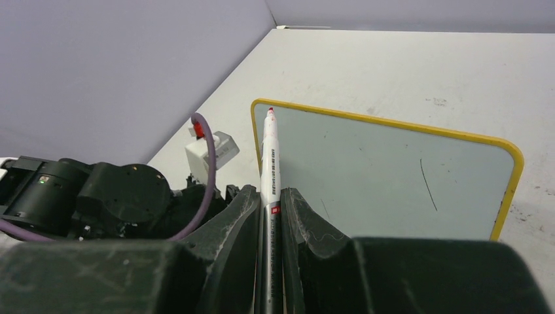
**Question:** Relative to the camera, is the spot at (84,29) nearer than the spot at (526,170)?
**Answer:** No

**Question:** distance camera the spot at (197,242)
A rough figure will do. Spell it out.
**Answer:** Seventy-four millimetres

**Question:** Okay, the spot at (332,191) versus the spot at (427,118): which one's closer to the camera?
**Answer:** The spot at (332,191)

**Question:** What depth does the camera see the spot at (354,35) at? A rough figure will do. Spell it out.
**Answer:** Seven hundred forty-two millimetres

**Question:** What's the range from the camera to the spot at (377,178)? A rough figure will do. Spell it out.
**Answer:** Two hundred ninety-eight millimetres

**Question:** Next, the distance between the spot at (354,35) and the spot at (377,178). A rough figure will do. Spell it out.
**Answer:** Five hundred seventy millimetres

